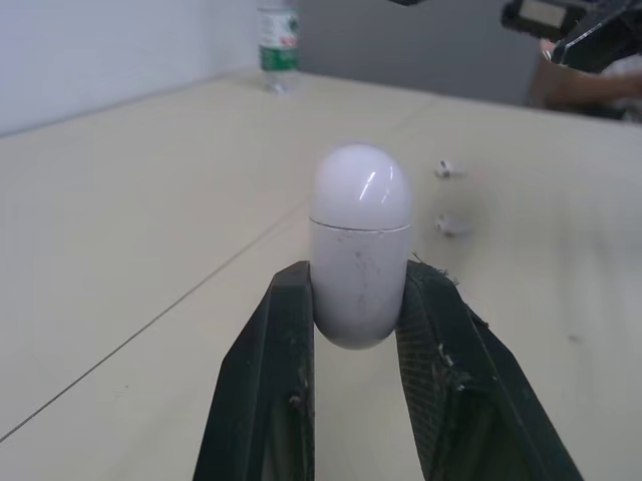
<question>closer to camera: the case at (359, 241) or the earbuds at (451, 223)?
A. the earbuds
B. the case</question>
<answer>B. the case</answer>
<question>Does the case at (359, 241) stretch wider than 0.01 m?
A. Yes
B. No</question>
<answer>A. Yes</answer>
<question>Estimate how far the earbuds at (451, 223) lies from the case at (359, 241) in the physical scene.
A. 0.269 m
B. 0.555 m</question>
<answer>A. 0.269 m</answer>
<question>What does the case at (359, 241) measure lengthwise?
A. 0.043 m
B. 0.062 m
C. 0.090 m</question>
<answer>A. 0.043 m</answer>
